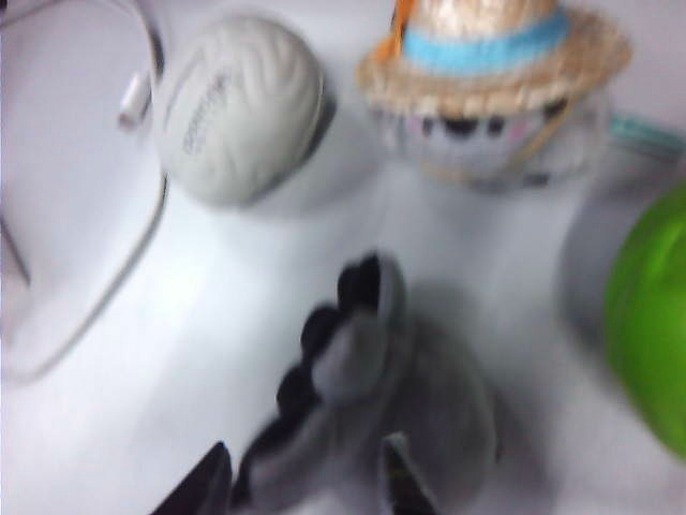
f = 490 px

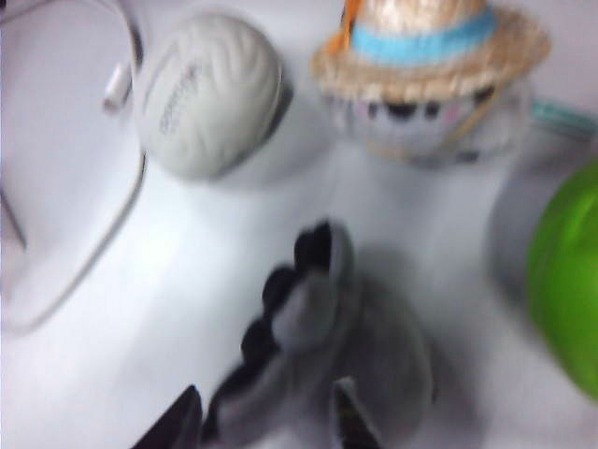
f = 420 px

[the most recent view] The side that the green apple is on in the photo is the right.
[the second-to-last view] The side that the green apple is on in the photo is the right.
